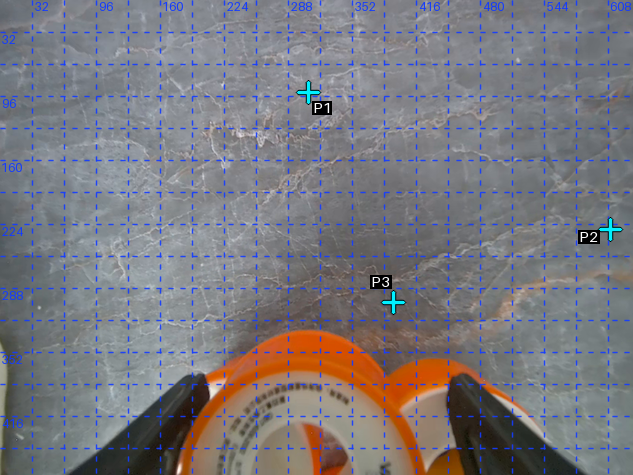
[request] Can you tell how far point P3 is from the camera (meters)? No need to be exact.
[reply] 0.14
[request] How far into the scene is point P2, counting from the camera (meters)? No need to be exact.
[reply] 0.13
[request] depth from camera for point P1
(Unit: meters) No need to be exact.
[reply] 0.16
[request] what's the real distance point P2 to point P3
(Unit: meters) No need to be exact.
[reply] 0.12
